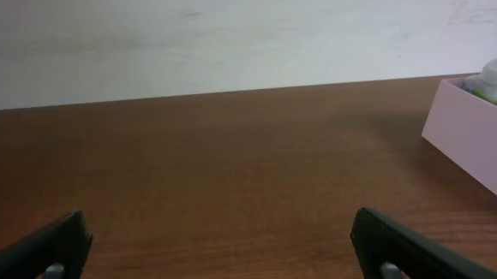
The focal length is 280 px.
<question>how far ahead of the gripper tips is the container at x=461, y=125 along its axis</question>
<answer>25cm</answer>
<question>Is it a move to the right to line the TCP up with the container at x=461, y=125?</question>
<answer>yes</answer>
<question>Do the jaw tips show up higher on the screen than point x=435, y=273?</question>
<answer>yes</answer>
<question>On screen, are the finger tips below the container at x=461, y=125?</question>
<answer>yes</answer>
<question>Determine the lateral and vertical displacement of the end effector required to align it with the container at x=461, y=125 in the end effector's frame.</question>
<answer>right: 31cm and down: 8cm</answer>
